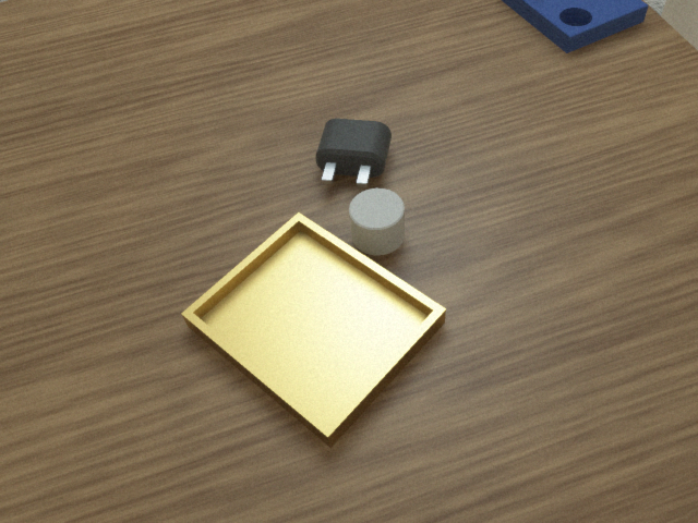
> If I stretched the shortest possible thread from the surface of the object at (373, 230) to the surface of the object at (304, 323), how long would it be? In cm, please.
~0.8 cm
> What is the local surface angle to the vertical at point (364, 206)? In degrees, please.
~90 degrees
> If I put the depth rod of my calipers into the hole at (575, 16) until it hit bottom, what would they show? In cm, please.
~1.3 cm
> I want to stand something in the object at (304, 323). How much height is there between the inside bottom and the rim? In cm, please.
~0.9 cm
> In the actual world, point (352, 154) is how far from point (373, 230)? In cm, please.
~6.5 cm
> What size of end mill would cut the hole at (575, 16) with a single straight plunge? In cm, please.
~2.4 cm
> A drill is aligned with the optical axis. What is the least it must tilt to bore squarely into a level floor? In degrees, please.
~37 degrees
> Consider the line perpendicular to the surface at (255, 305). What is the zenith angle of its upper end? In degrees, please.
~0 degrees
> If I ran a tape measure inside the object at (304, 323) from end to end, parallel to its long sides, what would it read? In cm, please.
~10.0 cm
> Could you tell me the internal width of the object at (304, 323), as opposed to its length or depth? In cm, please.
~8.2 cm
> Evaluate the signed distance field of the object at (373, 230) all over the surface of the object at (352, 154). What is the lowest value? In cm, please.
~1.5 cm
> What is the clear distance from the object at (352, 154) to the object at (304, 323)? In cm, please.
~3.0 cm
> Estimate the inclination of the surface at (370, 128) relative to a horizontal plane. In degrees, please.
~1 degree
